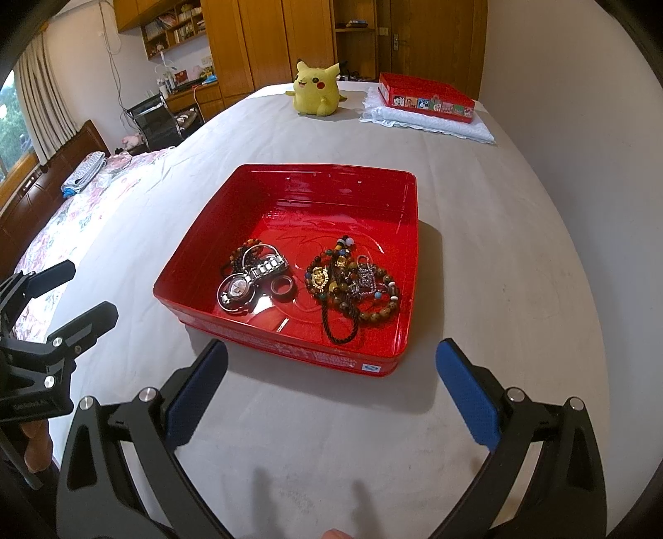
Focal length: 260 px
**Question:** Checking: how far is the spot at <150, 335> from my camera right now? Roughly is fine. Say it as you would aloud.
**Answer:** Twenty-five centimetres

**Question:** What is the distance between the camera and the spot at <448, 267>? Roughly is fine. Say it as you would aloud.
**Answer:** Twenty-nine centimetres

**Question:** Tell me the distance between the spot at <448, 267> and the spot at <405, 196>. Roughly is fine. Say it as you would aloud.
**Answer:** Eleven centimetres

